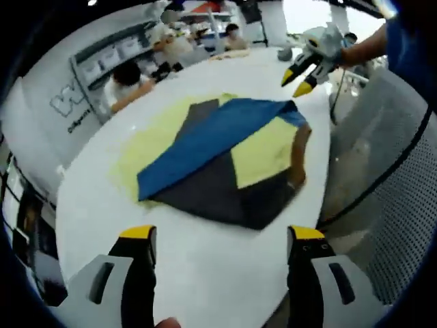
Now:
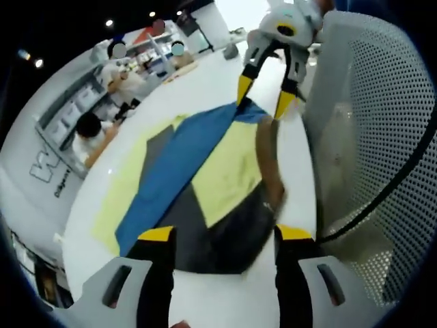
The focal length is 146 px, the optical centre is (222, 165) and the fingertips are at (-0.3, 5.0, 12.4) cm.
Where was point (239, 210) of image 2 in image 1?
[268, 182]
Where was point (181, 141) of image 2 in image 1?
[225, 116]
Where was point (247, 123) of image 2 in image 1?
[289, 123]
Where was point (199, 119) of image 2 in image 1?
[246, 103]
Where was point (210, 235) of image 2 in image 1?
[240, 193]
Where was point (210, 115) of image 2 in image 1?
[257, 104]
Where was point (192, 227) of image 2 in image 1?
[225, 184]
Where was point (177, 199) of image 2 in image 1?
[213, 160]
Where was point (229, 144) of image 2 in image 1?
[269, 132]
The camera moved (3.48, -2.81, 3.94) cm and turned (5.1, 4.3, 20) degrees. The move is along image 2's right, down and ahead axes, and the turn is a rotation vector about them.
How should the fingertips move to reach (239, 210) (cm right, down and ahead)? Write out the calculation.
Same point in image 1: (268, 182)
Lens distortion: small
With the camera's turn undone = (268, 182) rotated by (-5.1, -4.3, -20) degrees = (262, 180)
Shift in y = 180 − 210 = -30 px
Pixels from centre = 180 − 165 = 15 px
Depth = (focal length × move down − pixels from centre × move ahead) ÷ shift = (146 × (-2.81) − 15 × 3.94) ÷ (-30) = (-410.26 − 59.1) ÷ (-30) = -469.36 ÷ (-30) = 15.6 cm
Right of the camera ≈ 1.9 cm
Down from the camera ≈ 5.0 cm
From the fingertips = (right, down, depth) − fingertips = (1.9, 5.0, 15.6) − (-0.3, 5.0, 12.4) = (2.2, 0.0, 3.2) cm
If I closed now, would that point be between the fingertips? no
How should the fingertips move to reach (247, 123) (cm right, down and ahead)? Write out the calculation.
Same point in image 1: (289, 123)
Lens distortion: too large to triangulate
Depth ≈ 23.0 cm
Right of the camera ≈ 4.2 cm
Down from the camera ≈ -6.9 cm
From the fingertips = (right, down, depth) − fingertips = (4.2, -6.9, 23.0) − (-0.3, 5.0, 12.4) = (4.5, -11.9, 10.6) cm
If I closed now, would that point be between the fingertips? no
